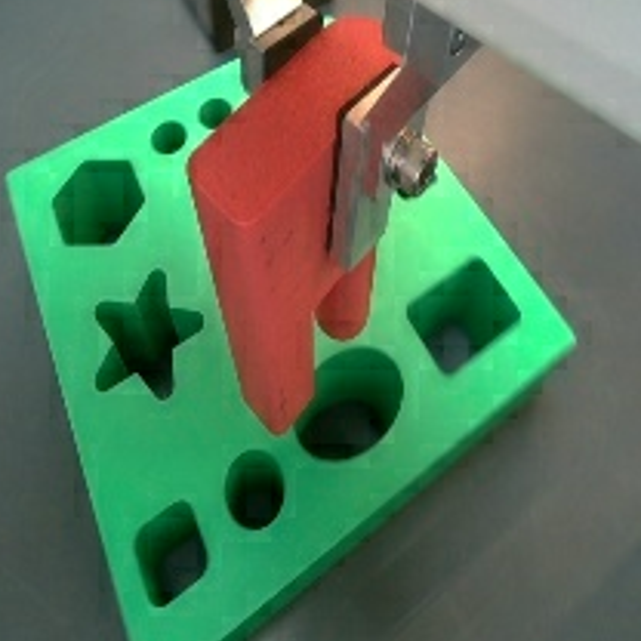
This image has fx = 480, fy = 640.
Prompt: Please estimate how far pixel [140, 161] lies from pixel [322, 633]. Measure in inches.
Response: 8.6

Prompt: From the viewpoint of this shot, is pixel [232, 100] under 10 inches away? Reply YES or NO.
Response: NO

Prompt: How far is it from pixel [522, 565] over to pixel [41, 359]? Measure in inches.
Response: 11.1

